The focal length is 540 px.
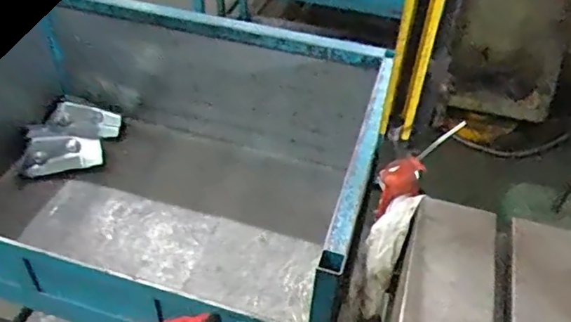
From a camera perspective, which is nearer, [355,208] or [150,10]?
[355,208]

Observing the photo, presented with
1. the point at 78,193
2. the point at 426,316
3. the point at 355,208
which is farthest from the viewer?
the point at 78,193

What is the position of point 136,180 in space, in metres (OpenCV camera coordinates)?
(-0.378, 0.049, 1.360)

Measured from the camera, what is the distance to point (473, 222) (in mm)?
794

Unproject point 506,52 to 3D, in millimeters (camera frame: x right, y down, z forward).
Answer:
(1063, -522, 2585)

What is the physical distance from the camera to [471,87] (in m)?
2.600

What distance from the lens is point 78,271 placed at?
3.337ft

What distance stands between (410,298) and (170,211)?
755 mm

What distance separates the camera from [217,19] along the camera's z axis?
120.0 cm

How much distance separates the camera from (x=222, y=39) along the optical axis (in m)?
1.224

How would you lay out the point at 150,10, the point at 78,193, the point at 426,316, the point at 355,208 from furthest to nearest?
the point at 78,193
the point at 150,10
the point at 355,208
the point at 426,316

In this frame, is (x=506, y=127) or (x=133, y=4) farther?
(x=506, y=127)

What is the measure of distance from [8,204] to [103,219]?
10.13 inches

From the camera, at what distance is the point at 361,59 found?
4.118ft

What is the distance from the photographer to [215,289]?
1.207 metres

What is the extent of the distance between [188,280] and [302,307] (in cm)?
26.6

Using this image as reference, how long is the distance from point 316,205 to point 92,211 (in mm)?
567

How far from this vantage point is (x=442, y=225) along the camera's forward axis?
31.56 inches

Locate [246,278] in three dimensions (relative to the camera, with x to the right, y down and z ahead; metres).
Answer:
(-0.088, 0.264, 1.213)

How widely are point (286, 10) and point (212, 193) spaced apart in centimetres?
143.1

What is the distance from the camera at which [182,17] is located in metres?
1.224

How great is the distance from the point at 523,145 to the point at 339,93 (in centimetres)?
162.5

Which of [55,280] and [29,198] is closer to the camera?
[55,280]
